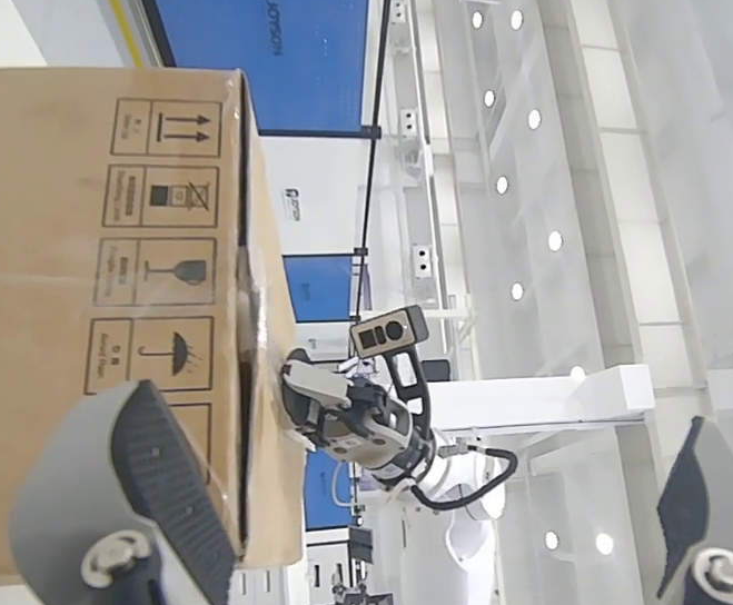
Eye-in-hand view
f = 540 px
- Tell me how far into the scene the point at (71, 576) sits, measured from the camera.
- Maybe 3.0 in.
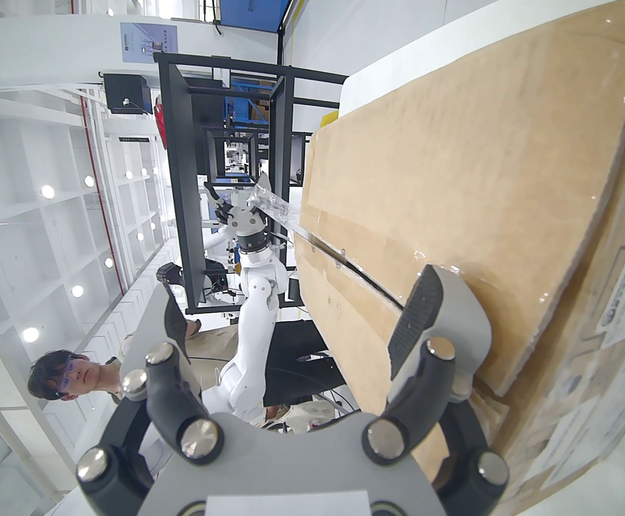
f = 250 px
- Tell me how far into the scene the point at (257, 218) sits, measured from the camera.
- Maybe 19.5 in.
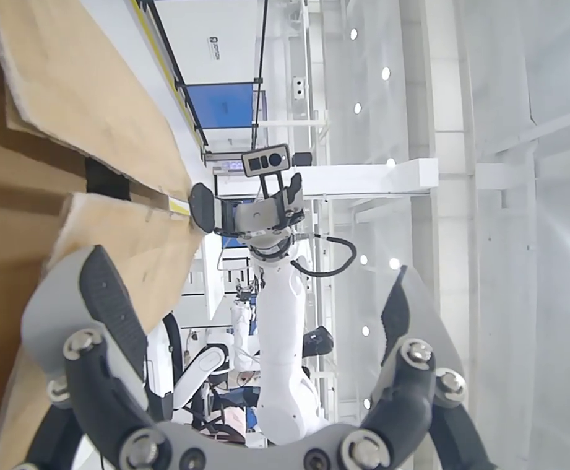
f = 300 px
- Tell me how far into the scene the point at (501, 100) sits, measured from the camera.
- Maybe 170.6 in.
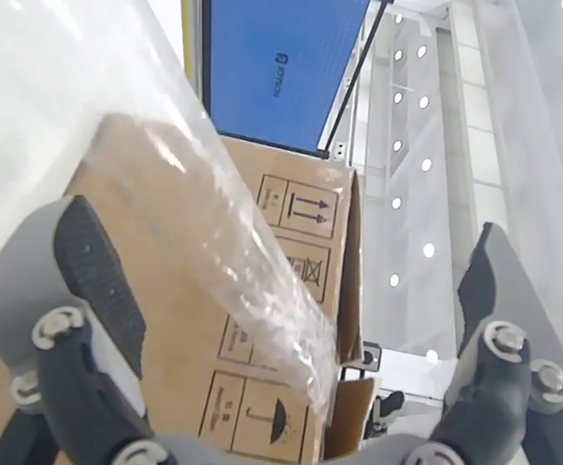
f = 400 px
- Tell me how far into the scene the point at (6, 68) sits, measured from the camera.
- Maybe 6.0 in.
